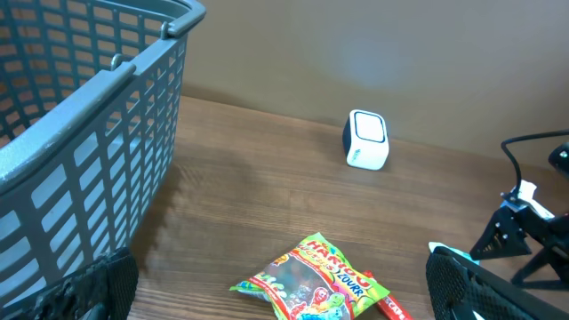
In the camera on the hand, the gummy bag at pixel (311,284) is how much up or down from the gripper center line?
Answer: 227 millimeters down
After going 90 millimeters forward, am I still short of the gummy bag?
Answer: yes
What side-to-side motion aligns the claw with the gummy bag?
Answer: 33 millimeters to the right
